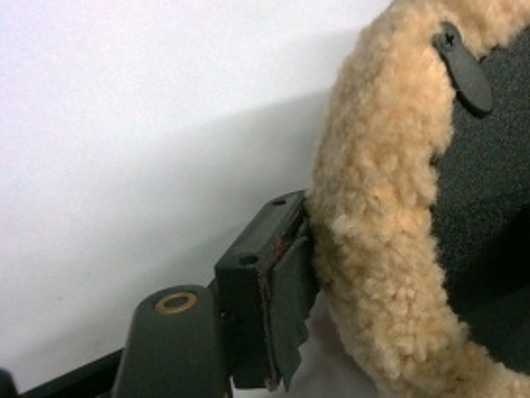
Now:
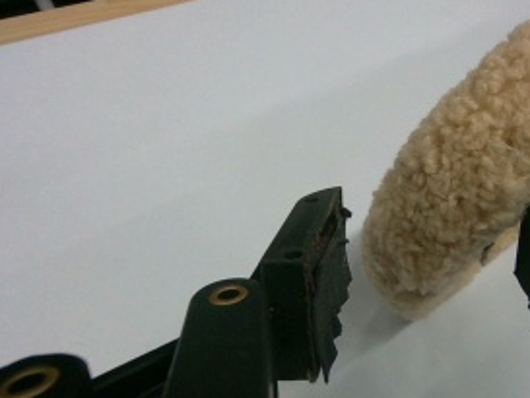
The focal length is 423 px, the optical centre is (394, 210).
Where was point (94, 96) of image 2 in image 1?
out of view
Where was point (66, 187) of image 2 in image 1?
out of view
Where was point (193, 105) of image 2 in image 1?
out of view
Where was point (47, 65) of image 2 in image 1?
out of view
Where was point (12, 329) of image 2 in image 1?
out of view
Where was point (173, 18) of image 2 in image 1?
out of view
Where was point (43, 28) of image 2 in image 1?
out of view
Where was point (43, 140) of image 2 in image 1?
out of view
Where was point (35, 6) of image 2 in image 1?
out of view
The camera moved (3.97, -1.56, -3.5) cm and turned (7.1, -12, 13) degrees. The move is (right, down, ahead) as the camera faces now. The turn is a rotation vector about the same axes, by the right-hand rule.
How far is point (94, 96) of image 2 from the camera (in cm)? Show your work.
In image 1: out of view, so can't triangulate
Estimated depth ≈ 24.8 cm
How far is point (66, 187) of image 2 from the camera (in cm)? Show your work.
In image 1: out of view, so can't triangulate
Estimated depth ≈ 20.1 cm
